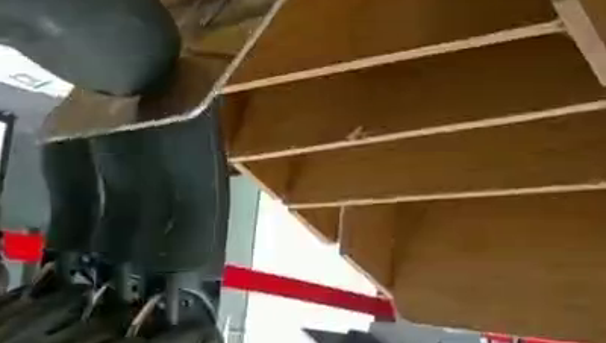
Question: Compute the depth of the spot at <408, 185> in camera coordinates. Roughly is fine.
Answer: Close to 0.18m.

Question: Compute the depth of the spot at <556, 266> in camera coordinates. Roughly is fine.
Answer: Close to 0.20m.

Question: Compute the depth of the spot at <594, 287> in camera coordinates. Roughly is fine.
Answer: Close to 0.19m.

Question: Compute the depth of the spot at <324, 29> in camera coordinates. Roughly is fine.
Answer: Close to 0.15m.

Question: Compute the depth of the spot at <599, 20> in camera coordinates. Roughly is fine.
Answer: Close to 0.12m.

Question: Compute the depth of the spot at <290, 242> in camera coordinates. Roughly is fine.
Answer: Close to 3.79m.

